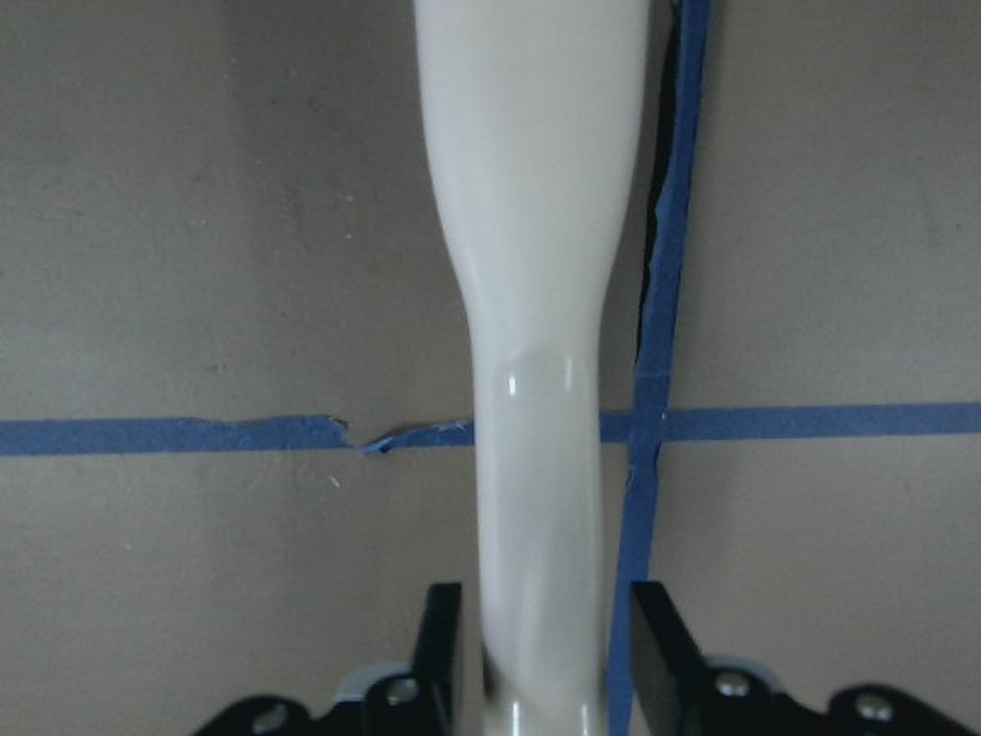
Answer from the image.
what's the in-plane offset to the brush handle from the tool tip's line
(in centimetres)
Slide 0.6 cm to the left and 10.9 cm up.
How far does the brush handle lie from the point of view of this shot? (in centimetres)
Estimated at 11.4 cm.
